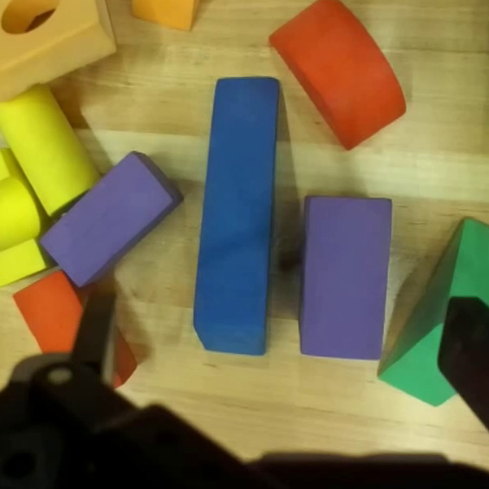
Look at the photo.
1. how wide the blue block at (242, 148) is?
3.7cm.
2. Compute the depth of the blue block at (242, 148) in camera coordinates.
32.9cm.
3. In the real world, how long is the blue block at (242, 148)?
15.6cm.
